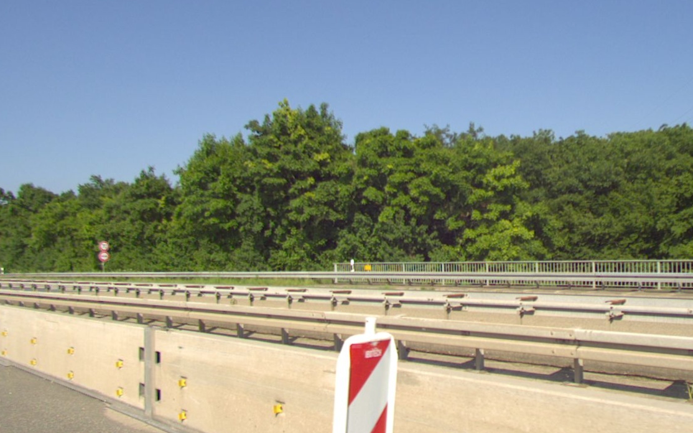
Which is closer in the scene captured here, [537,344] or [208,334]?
[537,344]

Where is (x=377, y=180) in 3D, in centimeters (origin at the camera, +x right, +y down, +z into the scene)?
(179, -192, 3449)

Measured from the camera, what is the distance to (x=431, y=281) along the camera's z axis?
1058 inches

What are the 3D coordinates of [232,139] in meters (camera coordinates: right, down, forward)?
(-7.56, -4.98, 43.71)

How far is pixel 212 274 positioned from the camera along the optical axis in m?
42.9

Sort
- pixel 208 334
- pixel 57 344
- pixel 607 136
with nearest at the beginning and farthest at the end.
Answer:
pixel 57 344 → pixel 208 334 → pixel 607 136

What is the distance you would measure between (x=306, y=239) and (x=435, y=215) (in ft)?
29.6

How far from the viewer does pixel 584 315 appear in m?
8.02

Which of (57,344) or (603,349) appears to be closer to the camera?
(603,349)

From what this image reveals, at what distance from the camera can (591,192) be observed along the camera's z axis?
139ft

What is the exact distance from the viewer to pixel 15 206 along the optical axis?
244 feet

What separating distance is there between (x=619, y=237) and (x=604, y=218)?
578 centimetres

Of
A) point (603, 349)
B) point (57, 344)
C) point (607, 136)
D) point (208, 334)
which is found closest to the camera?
point (603, 349)

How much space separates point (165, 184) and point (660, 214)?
3700 cm

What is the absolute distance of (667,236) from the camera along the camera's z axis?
118 ft

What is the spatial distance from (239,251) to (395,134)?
1391 centimetres

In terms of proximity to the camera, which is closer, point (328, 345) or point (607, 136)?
point (328, 345)

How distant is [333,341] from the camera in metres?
10.3

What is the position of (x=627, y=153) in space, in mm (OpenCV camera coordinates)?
(21601, -4779, 45747)

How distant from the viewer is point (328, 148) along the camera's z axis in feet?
124

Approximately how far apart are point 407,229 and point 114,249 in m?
32.7

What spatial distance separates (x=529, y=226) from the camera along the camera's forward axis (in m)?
31.7

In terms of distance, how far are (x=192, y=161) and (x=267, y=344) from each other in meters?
35.9
